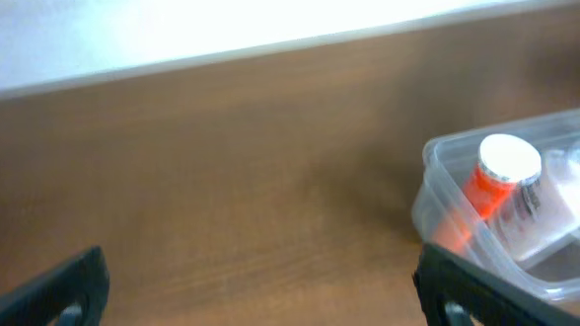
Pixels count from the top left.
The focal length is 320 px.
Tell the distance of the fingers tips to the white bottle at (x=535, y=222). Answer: 28.4 cm.
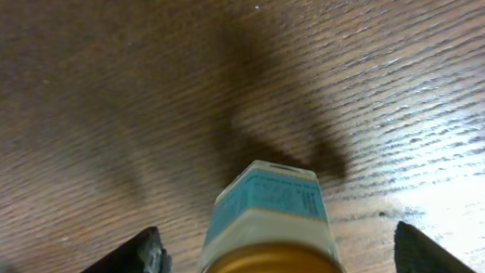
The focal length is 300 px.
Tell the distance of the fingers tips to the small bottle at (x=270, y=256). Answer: 2.3 cm.
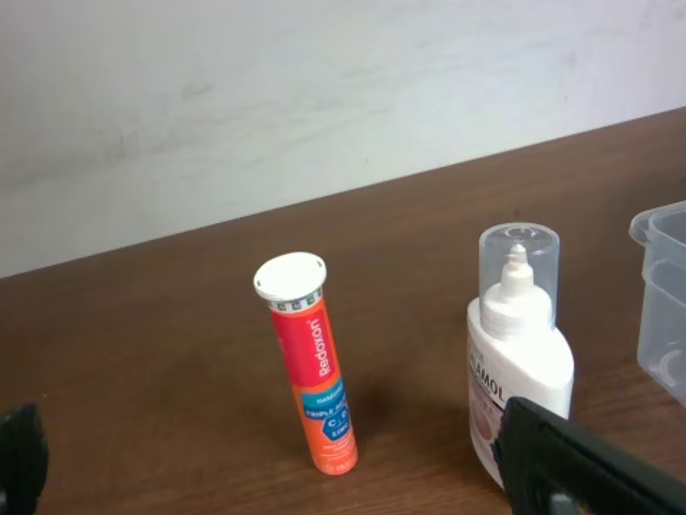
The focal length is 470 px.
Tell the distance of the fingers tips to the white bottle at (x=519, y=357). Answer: 14.8 cm.
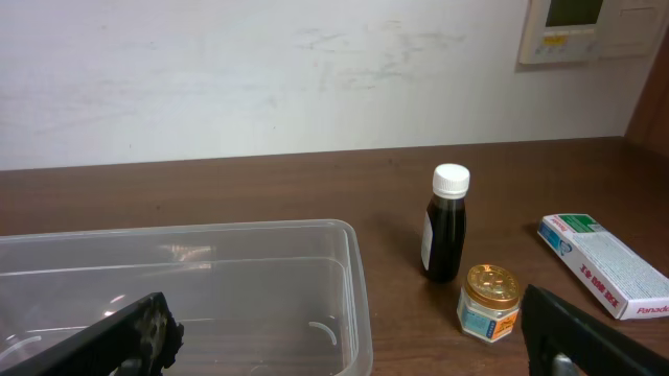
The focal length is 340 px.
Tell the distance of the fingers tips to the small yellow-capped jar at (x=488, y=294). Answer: 20.6 cm.
